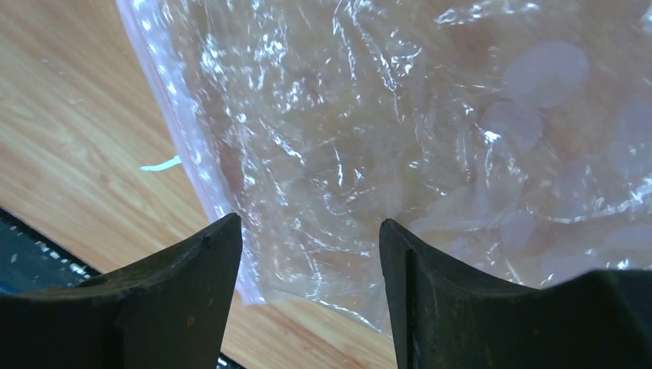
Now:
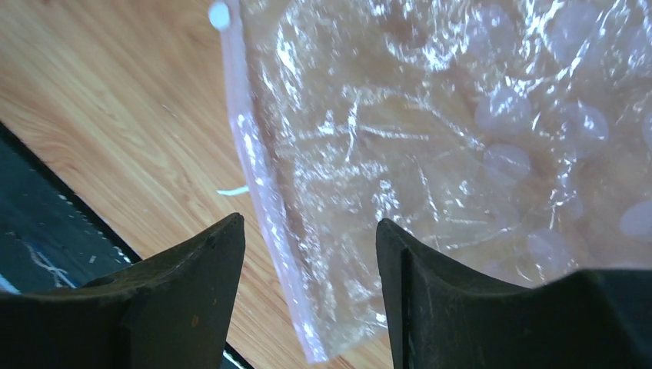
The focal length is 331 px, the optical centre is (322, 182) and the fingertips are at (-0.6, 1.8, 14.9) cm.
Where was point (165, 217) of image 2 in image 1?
[86, 204]
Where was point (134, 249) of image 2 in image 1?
[60, 243]
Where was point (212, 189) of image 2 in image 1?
[134, 165]
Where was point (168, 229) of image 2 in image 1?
[94, 217]
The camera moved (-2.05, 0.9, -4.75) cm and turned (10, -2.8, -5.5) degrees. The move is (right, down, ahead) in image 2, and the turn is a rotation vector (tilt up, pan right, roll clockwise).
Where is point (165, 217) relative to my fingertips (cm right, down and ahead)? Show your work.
In image 1: (86, 204)
Lens distortion: small
Without the rotation = (86, 204) rotated by (-10, 2.8, 5.5) degrees = (101, 239)
Shift in x = 101 - 165 = -64 px
Pixels from centre = 101 - 322 = -221 px
Depth = (focal length × move right - pixels from centre × move ahead) / shift = (331 × (-2.05) - (-221) × (-4.75)) / (-64) = (-678.55 - 1049.75) / (-64) = -1728.3 / (-64) = 27.0 cm
Right of the camera = (x - centre x) × depth / focal length = (165 - 322) × 27.0 / 331 = -12.8 cm
Down from the camera = (y - centre y) × depth / focal length = (217 - 182) × 27.0 / 331 = 2.9 cm
From the fingertips = (right, down, depth) - fingertips = (-12.8, 2.9, 27.0) - (-0.6, 1.8, 14.9) = (-12.2, 1.1, 12.1) cm
Would the fingertips close on that exact spot? no
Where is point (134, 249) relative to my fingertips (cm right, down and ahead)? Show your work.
In image 1: (60, 243)
Lens distortion: small
Without the rotation = (60, 243) rotated by (-10, 2.8, 5.5) degrees = (68, 276)
Shift in x = 68 - 134 = -66 px
Pixels from centre = 68 - 322 = -254 px
Depth = (focal length × move right - pixels from centre × move ahead) / shift = (331 × (-2.05) - (-254) × (-4.75)) / (-66) = (-678.55 - 1206.5) / (-66) = -1885.05 / (-66) = 28.6 cm
Right of the camera ≈ -16.4 cm
Down from the camera ≈ 5.8 cm
From the fingertips = (right, down, depth) - fingertips = (-16.4, 5.8, 28.6) - (-0.6, 1.8, 14.9) = (-15.8, 4.0, 13.7) cm
Would the fingertips close on that exact spot? no
